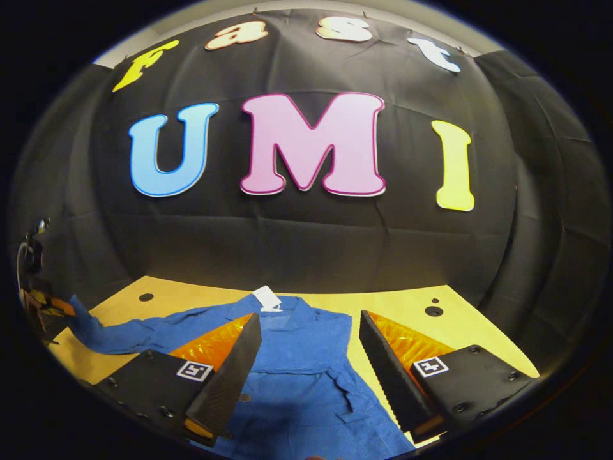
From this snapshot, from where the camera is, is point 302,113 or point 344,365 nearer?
point 344,365

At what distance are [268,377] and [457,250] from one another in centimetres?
68.2

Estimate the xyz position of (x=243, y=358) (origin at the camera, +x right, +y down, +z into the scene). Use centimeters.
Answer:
(-3.7, 8.5, 9.3)

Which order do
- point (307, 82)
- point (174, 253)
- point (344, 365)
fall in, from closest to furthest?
1. point (344, 365)
2. point (307, 82)
3. point (174, 253)

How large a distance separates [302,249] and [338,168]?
264 millimetres

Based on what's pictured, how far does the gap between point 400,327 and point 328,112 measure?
1.735 ft

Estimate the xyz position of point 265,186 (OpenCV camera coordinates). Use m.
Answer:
(-0.104, -0.129, 0.510)

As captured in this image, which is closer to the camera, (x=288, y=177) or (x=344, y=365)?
(x=344, y=365)

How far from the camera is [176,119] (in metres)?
0.43

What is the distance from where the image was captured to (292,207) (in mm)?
528

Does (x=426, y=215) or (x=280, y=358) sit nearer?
(x=280, y=358)

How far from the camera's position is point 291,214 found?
21.02 inches

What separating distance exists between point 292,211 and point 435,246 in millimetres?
458

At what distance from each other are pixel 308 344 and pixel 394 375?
348mm

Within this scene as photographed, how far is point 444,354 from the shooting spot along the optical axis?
0.208ft

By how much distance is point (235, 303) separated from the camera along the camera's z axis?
0.53 m

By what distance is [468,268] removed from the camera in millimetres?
573

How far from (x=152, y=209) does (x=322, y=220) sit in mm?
554

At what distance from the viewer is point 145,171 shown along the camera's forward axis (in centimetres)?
46.7

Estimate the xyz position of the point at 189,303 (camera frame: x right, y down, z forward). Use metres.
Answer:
(-0.361, 0.254, 0.518)

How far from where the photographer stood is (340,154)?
47.4cm

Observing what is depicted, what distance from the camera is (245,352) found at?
9.9cm

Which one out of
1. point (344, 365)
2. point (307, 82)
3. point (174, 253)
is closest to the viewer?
point (344, 365)
